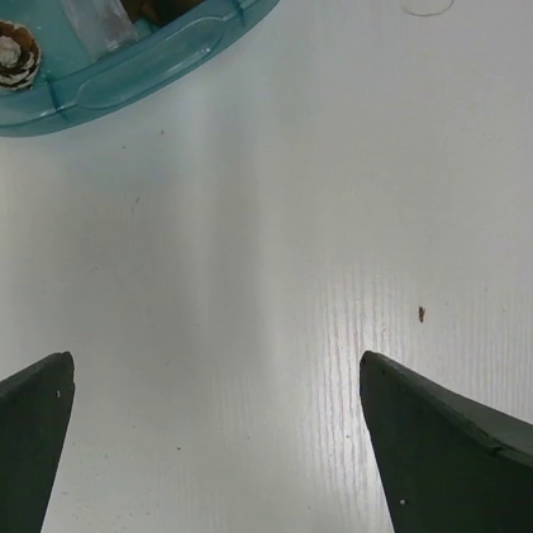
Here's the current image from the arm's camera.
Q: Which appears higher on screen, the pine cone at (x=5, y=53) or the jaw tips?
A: The pine cone at (x=5, y=53)
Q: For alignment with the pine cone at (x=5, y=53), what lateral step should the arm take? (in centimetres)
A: Left 12.8 centimetres
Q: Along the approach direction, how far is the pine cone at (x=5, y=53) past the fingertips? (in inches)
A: 9.2 inches
